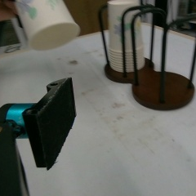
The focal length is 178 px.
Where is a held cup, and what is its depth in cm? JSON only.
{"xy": [46, 19], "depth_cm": 20.2}
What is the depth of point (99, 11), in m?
0.327
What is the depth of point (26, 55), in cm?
49.3
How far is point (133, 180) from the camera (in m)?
0.189
